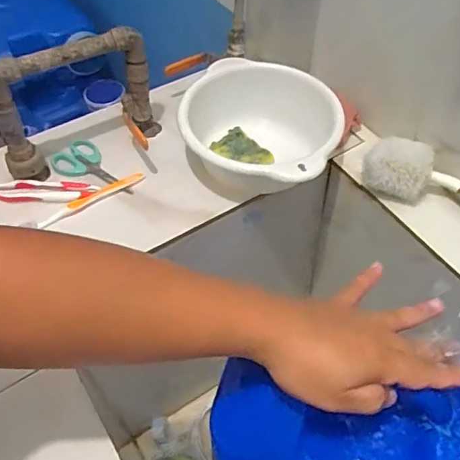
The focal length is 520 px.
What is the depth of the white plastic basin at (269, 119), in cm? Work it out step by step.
Opposite edges: (177, 126), (344, 126)
Physical span: about 22.0 cm
Span in pixels = 344 - 177 = 167 px
Distance = focal length * physical span / span in pixels = 520 * 22.0 / 167 = 68.5 cm
